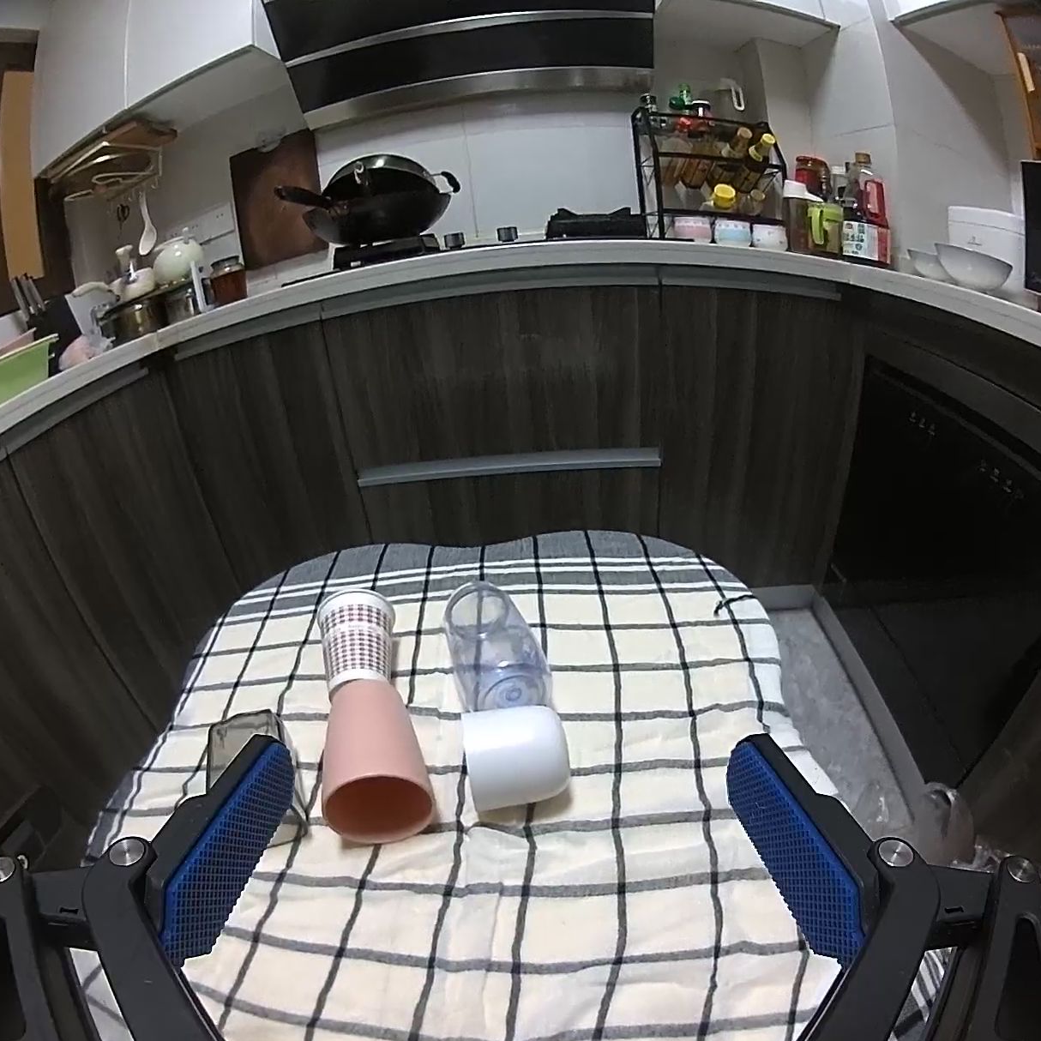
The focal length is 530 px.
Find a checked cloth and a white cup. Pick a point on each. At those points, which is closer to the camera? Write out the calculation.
Checked cloth: pixel (603, 946), depth ≈ 25.5 cm
White cup: pixel (517, 749), depth ≈ 31.9 cm
Depths: 25.5 < 31.9
Closer: checked cloth
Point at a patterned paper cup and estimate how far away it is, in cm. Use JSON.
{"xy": [355, 621], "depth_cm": 43.7}
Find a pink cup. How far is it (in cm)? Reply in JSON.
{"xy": [379, 799], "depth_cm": 34.2}
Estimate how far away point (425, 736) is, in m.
0.41
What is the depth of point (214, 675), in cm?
48.2
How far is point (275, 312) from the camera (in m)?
0.81
